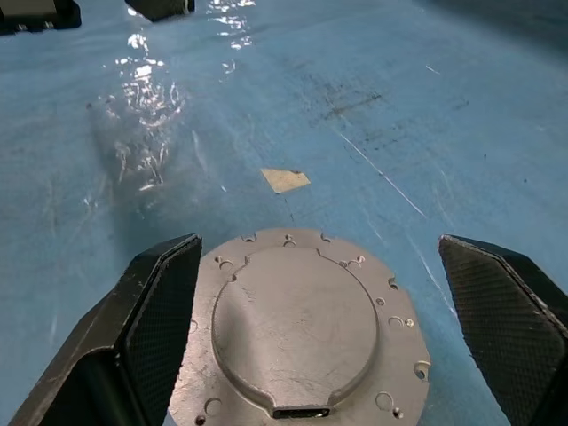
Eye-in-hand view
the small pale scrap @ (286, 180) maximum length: 29 mm
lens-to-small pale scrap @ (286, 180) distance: 240 mm
